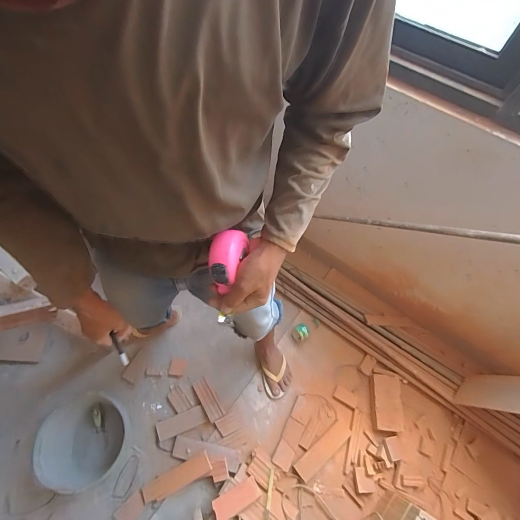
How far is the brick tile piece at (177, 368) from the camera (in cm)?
119.2
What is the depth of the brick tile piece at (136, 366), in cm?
117.9
